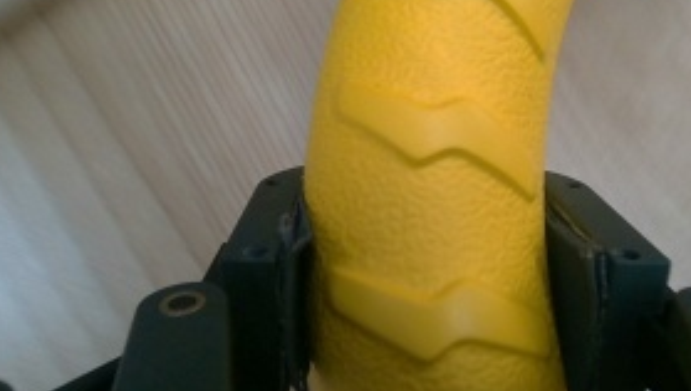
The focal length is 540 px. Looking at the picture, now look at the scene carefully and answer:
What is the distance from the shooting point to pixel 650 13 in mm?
138

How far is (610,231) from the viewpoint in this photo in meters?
0.075

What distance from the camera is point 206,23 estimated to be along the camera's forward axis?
0.144 m

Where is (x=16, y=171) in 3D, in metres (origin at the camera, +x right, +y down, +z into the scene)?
(-0.083, -0.006, 0.139)

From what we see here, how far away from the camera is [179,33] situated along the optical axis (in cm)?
14.4

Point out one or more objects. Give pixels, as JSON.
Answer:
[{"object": "yellow ring", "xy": [444, 132]}]

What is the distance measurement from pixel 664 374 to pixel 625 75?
93mm

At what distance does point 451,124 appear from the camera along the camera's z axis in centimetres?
7.2

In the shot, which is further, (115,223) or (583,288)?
(115,223)

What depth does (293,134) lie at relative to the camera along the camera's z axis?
0.449ft

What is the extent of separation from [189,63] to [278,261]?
8.8 centimetres

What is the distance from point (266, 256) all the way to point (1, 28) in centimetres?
12.3

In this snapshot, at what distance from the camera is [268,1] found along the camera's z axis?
0.144 meters

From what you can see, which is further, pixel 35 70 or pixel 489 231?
pixel 35 70

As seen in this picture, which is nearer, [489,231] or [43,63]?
[489,231]

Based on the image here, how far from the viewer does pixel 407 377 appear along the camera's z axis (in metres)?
0.071

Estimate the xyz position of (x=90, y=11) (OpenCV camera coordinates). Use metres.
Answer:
(-0.069, -0.050, 0.147)

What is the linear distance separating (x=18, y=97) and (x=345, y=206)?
0.365 feet
